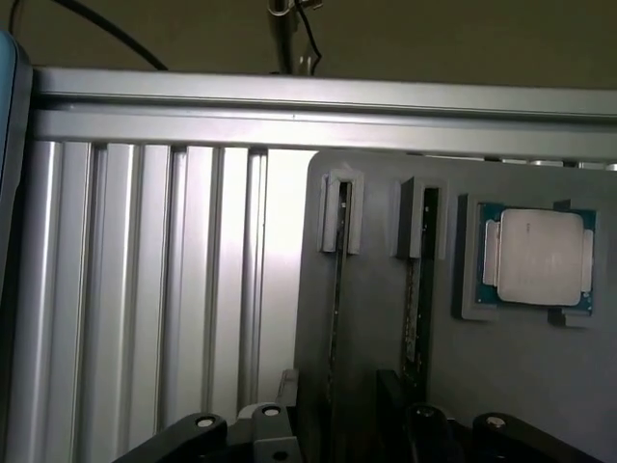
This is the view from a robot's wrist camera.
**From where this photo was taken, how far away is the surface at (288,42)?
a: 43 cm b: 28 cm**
a

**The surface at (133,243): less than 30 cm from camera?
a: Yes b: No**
a

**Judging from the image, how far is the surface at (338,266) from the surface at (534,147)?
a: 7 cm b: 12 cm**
b

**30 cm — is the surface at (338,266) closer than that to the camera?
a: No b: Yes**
b

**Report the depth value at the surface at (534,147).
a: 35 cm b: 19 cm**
b

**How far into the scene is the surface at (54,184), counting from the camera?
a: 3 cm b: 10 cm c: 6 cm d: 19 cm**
d

